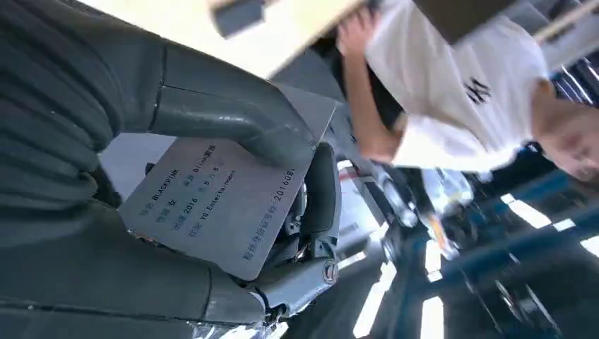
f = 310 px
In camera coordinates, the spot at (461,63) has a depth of 69.5 centimeters.
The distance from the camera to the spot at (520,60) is 66.6 centimeters.
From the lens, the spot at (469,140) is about 68.6 centimeters away.
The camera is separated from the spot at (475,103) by 68.8 centimeters.
